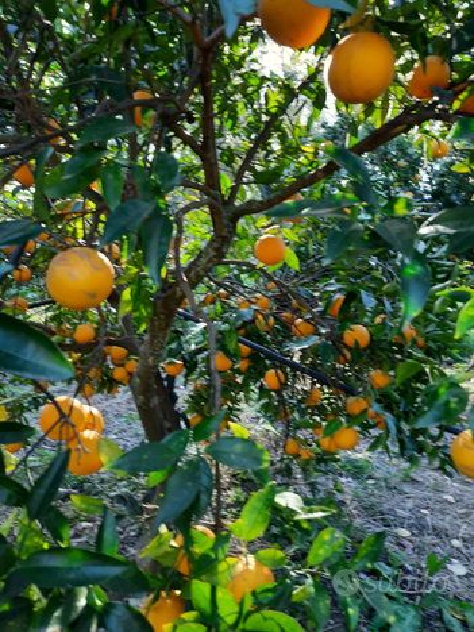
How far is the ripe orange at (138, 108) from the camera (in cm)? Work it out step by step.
Opposite edges: (139, 90), (142, 126)
Real size ≈ 10.8 cm
Apparent size = √((142 - 139)² + (126 - 90)²) = 36 px
Focal length ≈ 450 px
Depth = focal length × real size / apparent size = 450 × 10.8 / 36 = 135.0 cm
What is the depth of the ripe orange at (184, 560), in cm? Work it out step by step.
Opposite edges: (207, 527), (178, 571)
Real size ≈ 8.1 cm
Apparent size = √((207 - 178)² + (571 - 527)²) = 53 px
Depth = focal length × real size / apparent size = 450 × 8.1 / 53 = 68.8 cm
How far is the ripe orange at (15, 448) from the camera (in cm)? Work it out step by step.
Opposite edges: (4, 448), (23, 445)
Real size ≈ 5.6 cm
Apparent size = √((23 - 4)² + (448 - 445)²) = 19 px
Depth = focal length × real size / apparent size = 450 × 5.6 / 19 = 132.6 cm
